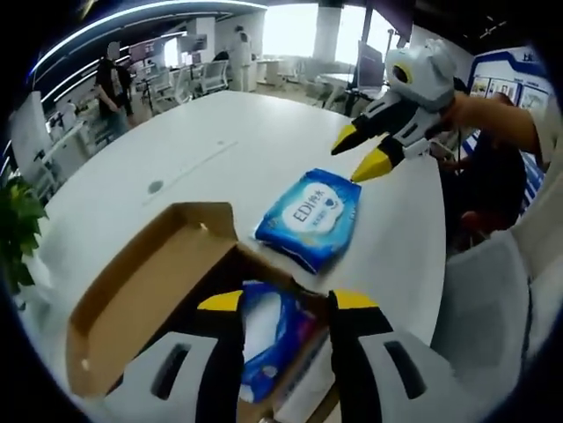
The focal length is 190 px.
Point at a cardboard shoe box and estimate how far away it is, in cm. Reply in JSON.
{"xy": [186, 257], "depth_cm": 18.3}
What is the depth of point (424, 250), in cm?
27.6
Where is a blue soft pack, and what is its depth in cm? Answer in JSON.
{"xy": [308, 226], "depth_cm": 25.1}
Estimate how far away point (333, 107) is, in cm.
209.2
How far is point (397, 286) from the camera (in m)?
0.232
